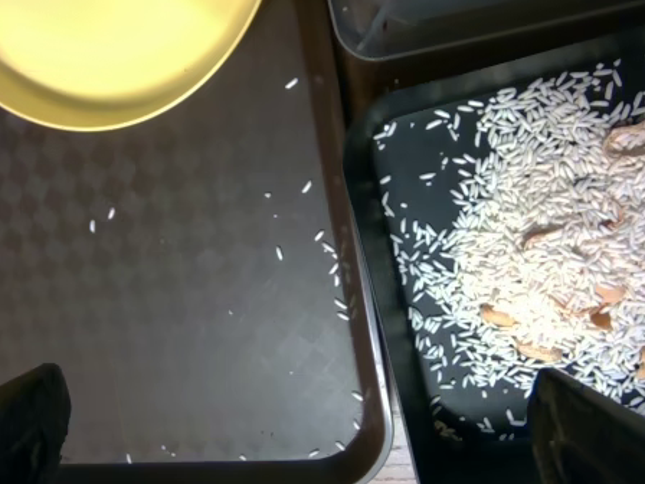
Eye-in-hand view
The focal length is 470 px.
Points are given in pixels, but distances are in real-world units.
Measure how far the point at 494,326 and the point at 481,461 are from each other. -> about 72 mm
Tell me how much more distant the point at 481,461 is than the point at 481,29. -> about 46 mm
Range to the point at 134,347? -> about 256 mm
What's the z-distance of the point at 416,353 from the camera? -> about 232 mm
